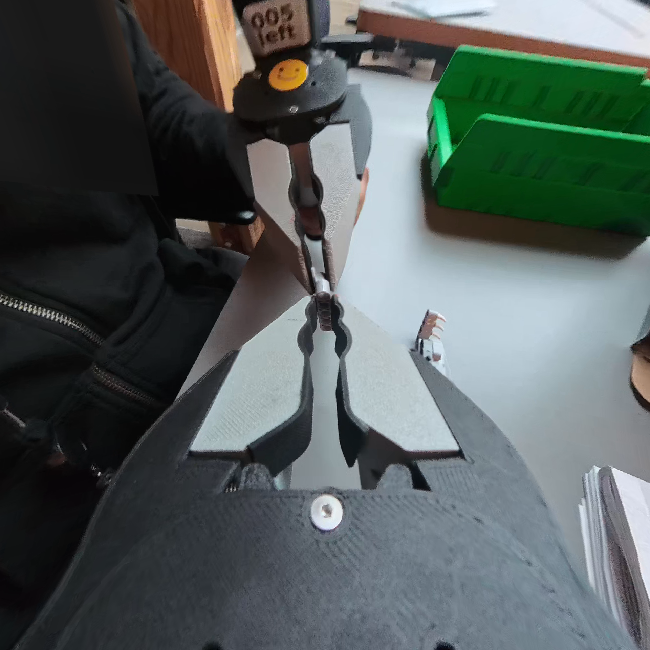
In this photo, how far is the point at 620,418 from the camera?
0.711 feet

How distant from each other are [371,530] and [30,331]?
24.9 centimetres

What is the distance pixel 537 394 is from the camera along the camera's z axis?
0.223 m

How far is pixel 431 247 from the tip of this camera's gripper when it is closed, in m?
0.211

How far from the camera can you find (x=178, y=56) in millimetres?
682

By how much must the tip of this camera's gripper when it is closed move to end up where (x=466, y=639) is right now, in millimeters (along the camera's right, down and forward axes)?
(20, 57, -116)

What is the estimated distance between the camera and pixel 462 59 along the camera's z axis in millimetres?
367

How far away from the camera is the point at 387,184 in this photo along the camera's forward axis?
0.371 m

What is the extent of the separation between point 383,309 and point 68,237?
0.876 ft

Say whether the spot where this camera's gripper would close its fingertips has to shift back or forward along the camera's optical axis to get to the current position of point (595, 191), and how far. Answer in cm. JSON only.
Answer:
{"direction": "forward", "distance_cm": 14.6}

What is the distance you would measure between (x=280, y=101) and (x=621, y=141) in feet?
1.039

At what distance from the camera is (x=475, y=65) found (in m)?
0.370

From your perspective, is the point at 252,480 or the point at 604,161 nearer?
the point at 252,480

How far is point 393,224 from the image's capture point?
1.073ft

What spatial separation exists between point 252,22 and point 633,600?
389 mm

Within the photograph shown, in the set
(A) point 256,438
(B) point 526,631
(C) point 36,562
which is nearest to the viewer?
(B) point 526,631

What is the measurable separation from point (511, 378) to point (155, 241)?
353 mm

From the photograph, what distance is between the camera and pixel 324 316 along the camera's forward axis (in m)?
0.147

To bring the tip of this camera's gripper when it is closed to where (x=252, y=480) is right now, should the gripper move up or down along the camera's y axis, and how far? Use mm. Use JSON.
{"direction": "down", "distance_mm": 47}

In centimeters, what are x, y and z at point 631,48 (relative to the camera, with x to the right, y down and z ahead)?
(57.6, -51.9, 51.2)

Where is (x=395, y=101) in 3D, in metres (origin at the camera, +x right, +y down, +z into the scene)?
(0.133, -0.422, 0.515)

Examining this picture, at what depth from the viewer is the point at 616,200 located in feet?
0.999

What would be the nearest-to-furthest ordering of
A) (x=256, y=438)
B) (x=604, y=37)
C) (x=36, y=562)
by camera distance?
(x=256, y=438), (x=36, y=562), (x=604, y=37)

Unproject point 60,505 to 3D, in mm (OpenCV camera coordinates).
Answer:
(-184, 125, 189)

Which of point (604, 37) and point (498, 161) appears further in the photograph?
point (604, 37)

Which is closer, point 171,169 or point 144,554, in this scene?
point 144,554

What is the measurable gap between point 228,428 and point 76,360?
20.5 centimetres
